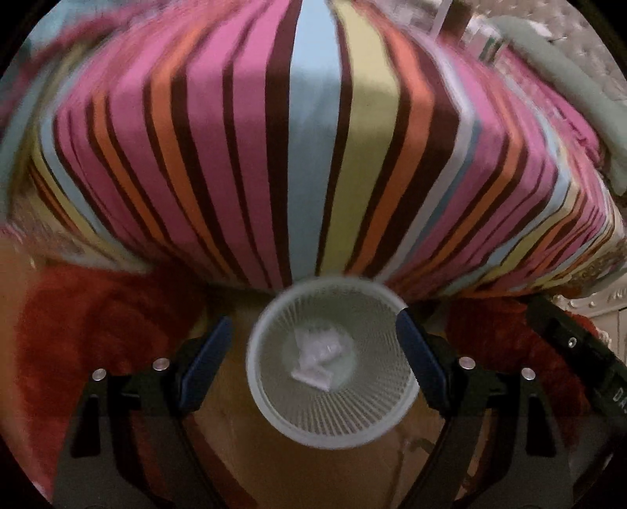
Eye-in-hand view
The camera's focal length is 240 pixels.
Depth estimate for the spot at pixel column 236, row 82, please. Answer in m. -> 0.114
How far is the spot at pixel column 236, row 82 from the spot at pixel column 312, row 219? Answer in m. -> 0.132
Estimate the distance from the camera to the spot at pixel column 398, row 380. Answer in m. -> 0.333
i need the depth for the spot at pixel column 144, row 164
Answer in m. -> 0.149
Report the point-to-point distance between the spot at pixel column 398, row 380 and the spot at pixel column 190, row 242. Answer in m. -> 0.360
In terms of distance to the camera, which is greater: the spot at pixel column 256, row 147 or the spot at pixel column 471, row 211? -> spot at pixel column 471, row 211
